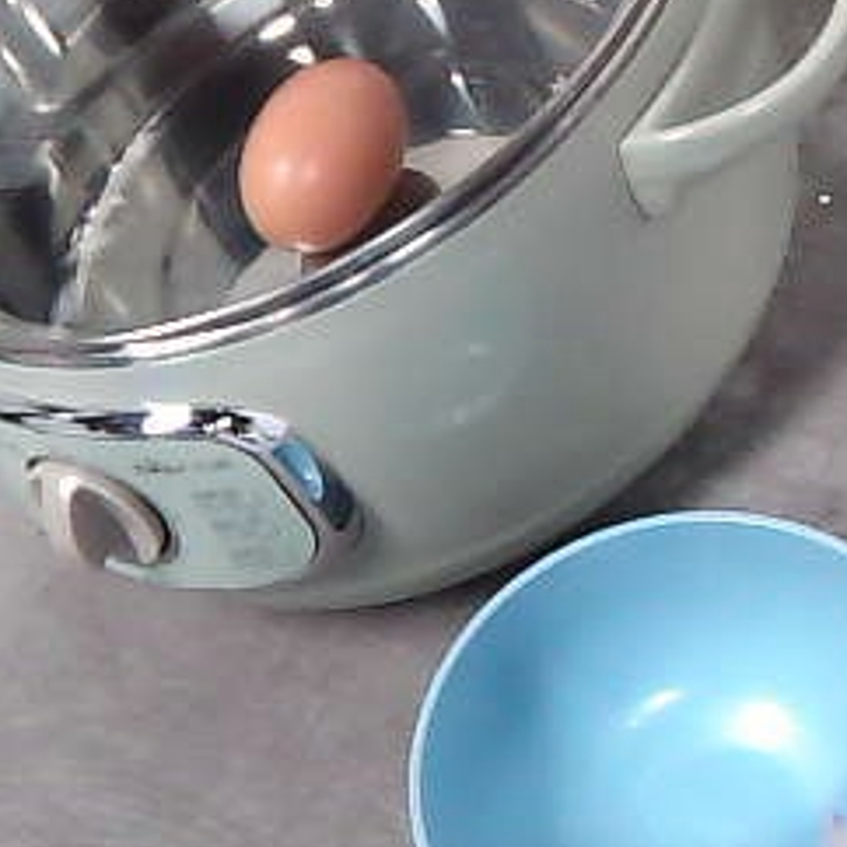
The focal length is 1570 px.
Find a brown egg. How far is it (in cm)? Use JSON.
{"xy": [323, 152], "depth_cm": 43.0}
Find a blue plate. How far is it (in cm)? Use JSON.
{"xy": [649, 722], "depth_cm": 38.5}
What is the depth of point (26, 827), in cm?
46.2
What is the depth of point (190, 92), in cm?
47.9
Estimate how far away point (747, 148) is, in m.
0.334
